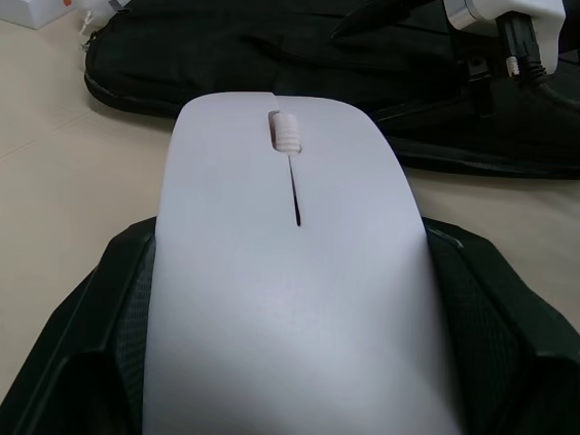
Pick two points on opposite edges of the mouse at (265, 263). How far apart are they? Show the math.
Actual size ≈ 5.0 cm
Opposite edges: (154, 263), (431, 263)
Size in pixels = 431 − 154 = 277 px
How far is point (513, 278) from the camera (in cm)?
6.3
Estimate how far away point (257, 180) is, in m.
0.082
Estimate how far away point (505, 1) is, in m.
0.151
